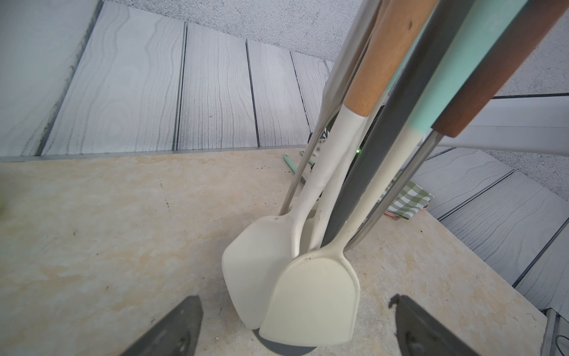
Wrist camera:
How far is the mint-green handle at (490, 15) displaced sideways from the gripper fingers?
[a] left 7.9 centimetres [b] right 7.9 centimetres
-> [b]
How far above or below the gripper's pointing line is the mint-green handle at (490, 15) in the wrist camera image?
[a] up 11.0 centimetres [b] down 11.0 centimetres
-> [a]
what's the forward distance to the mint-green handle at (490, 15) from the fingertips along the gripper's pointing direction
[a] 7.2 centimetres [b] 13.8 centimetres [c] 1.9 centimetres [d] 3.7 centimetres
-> [d]
